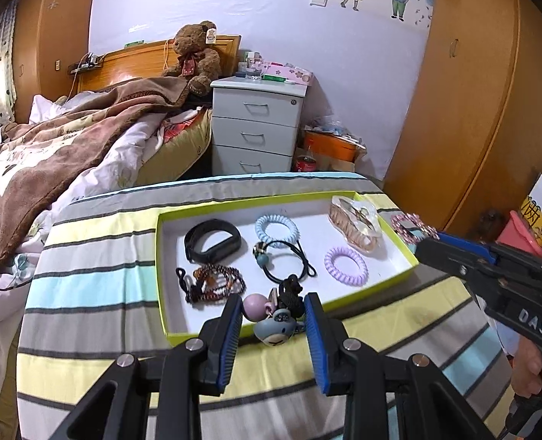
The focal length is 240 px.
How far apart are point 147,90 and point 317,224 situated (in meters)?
1.007

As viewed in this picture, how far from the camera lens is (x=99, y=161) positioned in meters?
0.508

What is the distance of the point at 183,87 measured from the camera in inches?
37.32

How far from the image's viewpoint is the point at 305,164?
1.145 meters

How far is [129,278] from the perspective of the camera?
0.688 feet

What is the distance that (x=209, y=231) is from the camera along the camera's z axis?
0.274 metres

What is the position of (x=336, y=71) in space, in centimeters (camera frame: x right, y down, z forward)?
(37.7, -87.7, 113.1)

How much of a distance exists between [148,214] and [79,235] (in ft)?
0.359

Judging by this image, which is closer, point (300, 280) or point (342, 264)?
point (300, 280)

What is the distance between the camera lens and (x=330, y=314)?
0.698ft

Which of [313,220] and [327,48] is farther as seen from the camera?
[327,48]

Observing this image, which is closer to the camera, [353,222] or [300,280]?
[300,280]

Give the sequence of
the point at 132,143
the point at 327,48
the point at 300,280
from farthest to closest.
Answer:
the point at 327,48 → the point at 132,143 → the point at 300,280

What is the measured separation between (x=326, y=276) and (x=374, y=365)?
19.3 cm

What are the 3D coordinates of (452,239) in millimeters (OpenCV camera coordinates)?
(128, 11, 129)

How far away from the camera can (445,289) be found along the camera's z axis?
25.0 centimetres

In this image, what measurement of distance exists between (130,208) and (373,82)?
4.591 ft

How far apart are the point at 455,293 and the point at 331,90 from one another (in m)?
1.300

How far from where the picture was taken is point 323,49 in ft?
3.503

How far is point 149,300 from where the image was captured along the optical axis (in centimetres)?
19.5

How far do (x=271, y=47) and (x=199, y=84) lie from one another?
0.559 m

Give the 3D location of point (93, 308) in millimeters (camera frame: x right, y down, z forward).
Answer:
(-179, 85, 174)

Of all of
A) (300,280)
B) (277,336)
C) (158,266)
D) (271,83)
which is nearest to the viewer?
(277,336)
